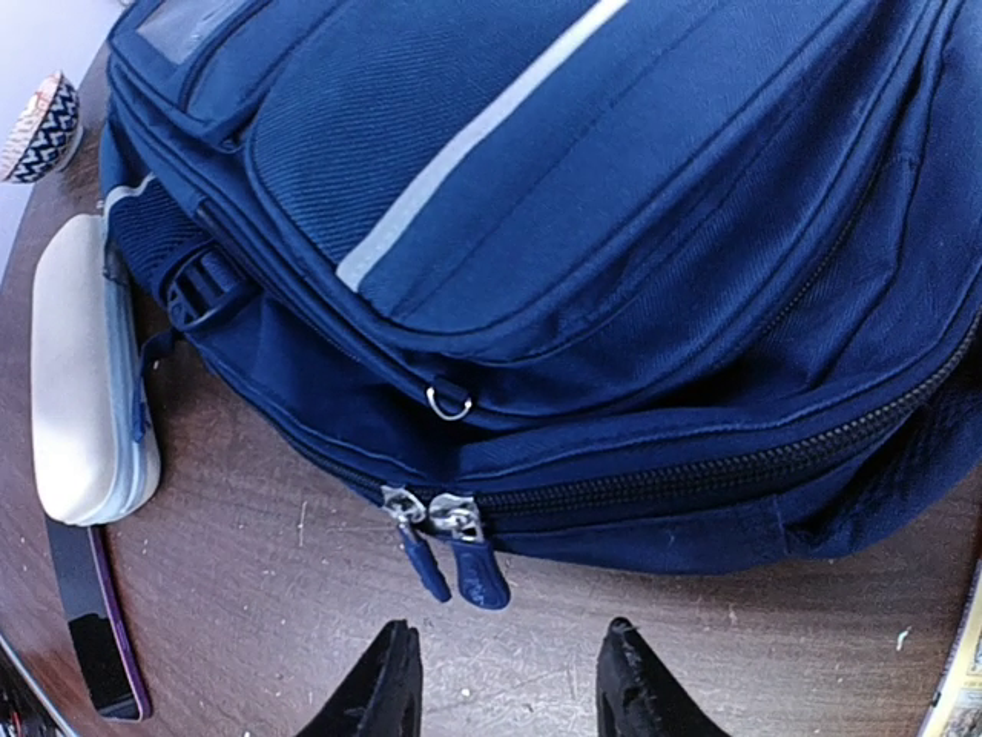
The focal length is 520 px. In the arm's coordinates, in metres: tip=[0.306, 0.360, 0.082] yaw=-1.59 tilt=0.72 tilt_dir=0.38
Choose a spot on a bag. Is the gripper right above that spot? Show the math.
Bag: at (602, 283)
Spot straight below the gripper: (575, 584)
Offset right in the picture: about 0.020 m
Offset up in the picture: about 0.077 m
Picture right, in the arm's axes = (cos(yaw), sin(yaw)) = (cos(-1.59), sin(-1.59)) = (-0.019, -1.000)
Picture up, in the arm's axes = (-sin(yaw), cos(yaw)) = (1.000, -0.019)
Move = offset right * picture right + offset up * picture up = 0.020 * (-0.019, -1.000) + 0.077 * (1.000, -0.019) = (0.077, -0.021) m
Target = tip + move = (0.306, 0.360) + (0.077, -0.021) = (0.383, 0.339) m
Distance to move = sqrt(0.077^2 + (-0.021)^2) = 0.080 m
Lined up (within 0.02 m)? 0.080 >= 0.02, so no
